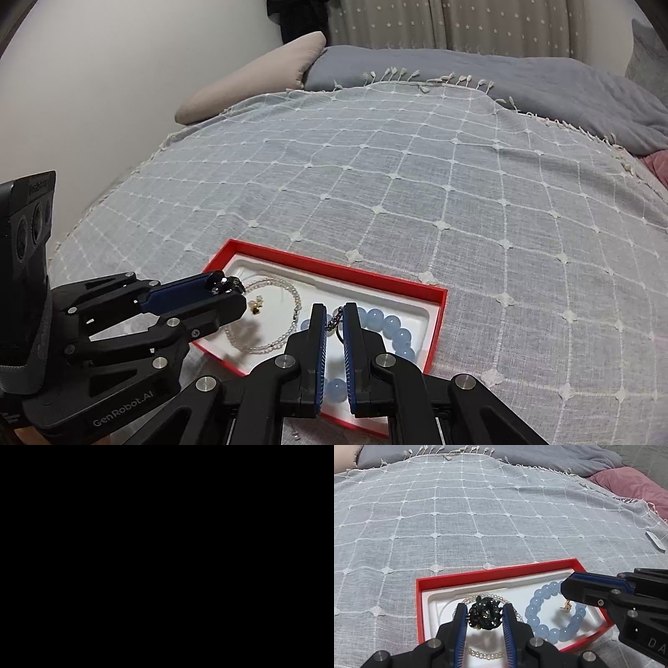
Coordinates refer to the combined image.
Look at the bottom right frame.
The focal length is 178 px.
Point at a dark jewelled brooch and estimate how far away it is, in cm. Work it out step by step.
Position in the image: (484, 616)
Edge pixels: (483, 629), (487, 596)
Span in pixels = √((487 - 483)² + (629 - 596)²) = 33 px
Physical span ≈ 2.3 cm
Distance from the camera = focal length × physical span / span in pixels = 178 × 2.3 / 33 = 12.4 cm
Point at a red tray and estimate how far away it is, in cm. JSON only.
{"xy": [462, 579], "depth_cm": 16.3}
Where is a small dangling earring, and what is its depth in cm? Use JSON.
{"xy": [567, 606], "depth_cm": 16.3}
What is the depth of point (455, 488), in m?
0.42
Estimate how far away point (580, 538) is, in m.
0.32
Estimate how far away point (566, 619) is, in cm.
15.3
